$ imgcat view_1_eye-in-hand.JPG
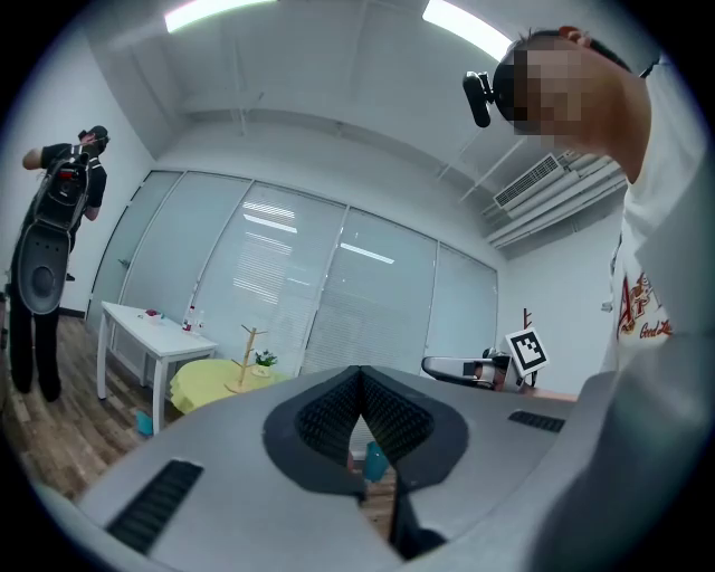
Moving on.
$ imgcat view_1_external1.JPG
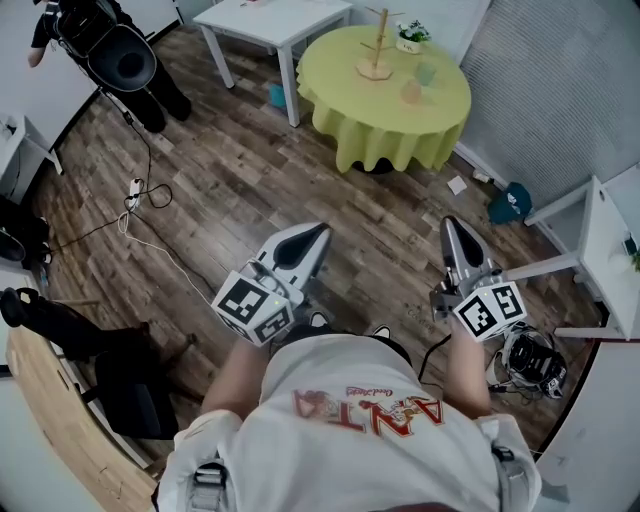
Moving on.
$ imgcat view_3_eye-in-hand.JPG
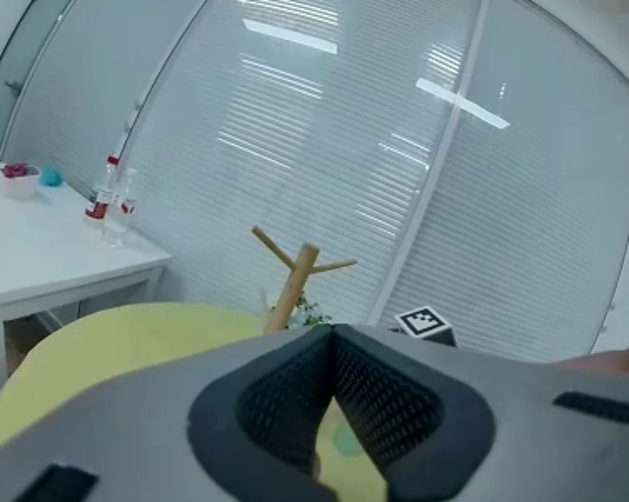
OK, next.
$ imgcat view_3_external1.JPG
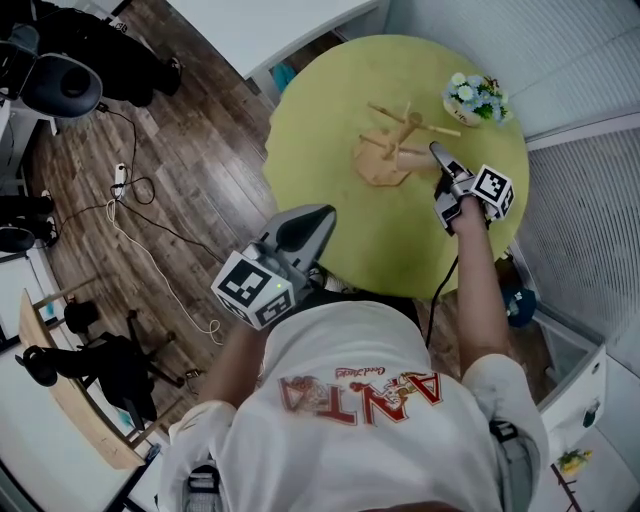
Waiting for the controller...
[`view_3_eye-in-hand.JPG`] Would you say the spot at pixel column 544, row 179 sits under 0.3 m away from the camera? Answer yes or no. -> No.
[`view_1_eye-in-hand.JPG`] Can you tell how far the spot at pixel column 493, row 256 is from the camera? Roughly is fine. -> 2.1 m.
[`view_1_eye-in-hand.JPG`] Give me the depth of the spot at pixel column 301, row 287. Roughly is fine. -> 1.4 m.
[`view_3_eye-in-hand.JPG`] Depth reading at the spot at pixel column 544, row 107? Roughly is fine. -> 0.7 m.
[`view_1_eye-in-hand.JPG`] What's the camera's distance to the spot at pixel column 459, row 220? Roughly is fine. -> 2.0 m.
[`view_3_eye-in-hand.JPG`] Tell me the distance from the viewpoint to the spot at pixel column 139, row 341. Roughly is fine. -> 0.5 m.
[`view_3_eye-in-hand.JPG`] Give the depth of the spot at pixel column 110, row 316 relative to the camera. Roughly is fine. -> 0.5 m.
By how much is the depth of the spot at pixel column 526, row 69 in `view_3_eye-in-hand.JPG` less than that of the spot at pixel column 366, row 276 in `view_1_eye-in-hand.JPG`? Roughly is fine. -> 0.9 m.
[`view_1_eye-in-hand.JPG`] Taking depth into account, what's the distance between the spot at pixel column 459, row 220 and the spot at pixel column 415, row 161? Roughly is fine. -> 1.1 m.
